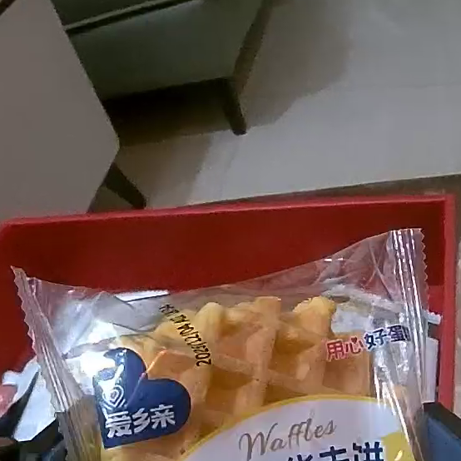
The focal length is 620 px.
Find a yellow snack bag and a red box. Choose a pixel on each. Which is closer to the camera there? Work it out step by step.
Yellow snack bag: at (242, 428), depth ≈ 11.8 cm
Red box: at (200, 245), depth ≈ 36.0 cm
Comparison: 11.8 < 36.0
Closer to the camera: yellow snack bag
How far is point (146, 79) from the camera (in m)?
0.899
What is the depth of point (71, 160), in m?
0.751
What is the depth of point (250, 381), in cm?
12.5
